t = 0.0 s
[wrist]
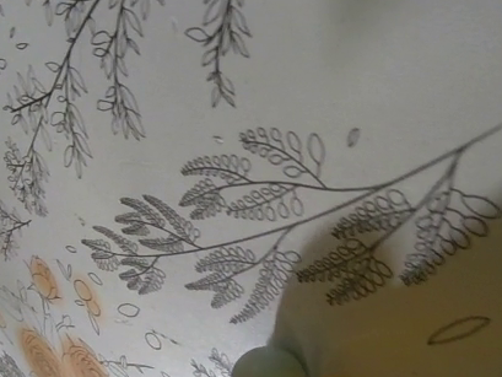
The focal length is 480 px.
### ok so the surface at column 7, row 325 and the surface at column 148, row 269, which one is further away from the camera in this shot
surface at column 7, row 325

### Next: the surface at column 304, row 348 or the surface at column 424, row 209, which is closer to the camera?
surface at column 424, row 209

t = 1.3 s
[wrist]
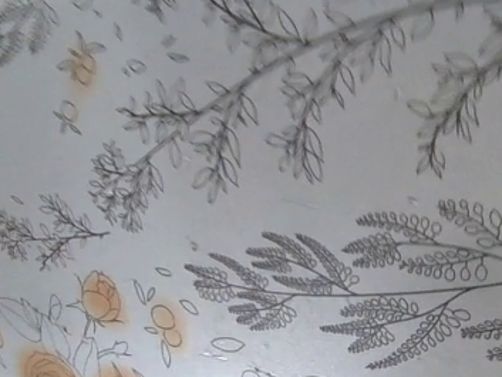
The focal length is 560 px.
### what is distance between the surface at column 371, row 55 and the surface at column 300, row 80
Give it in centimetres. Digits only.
1.7

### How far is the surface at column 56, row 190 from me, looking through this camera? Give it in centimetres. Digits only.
17.6

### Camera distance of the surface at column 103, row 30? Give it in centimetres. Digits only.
14.8

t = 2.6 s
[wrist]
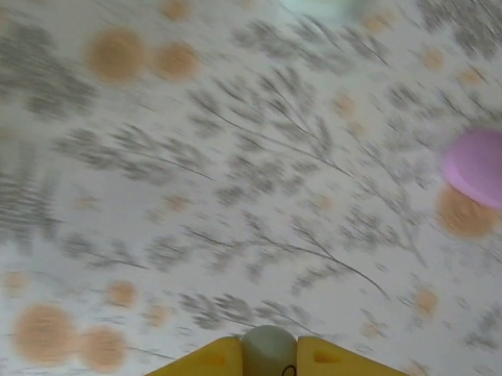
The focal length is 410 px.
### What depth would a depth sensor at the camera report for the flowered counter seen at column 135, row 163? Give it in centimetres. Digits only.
27.9

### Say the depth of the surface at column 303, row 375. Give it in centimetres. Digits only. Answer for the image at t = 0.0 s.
9.4

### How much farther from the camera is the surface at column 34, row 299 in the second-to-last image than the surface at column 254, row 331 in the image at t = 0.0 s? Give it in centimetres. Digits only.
9.7

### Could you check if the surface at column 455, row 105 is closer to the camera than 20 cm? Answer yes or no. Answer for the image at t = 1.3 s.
Yes

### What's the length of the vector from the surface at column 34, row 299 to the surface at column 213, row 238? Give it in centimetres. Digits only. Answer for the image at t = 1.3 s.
9.0

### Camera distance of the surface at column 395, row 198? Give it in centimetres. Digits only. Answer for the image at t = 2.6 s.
26.9

